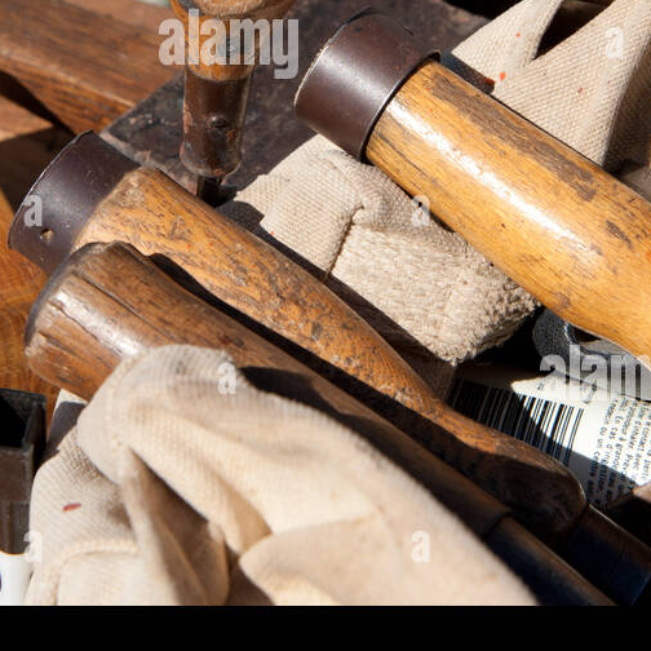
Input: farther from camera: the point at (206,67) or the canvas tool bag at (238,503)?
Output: the point at (206,67)
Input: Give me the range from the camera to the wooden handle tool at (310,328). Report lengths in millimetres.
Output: 545mm
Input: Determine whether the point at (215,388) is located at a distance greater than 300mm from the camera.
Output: yes
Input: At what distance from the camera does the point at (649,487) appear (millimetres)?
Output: 571mm
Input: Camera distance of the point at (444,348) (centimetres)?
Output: 59.1cm
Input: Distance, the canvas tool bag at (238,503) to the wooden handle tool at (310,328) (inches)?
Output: 2.5in
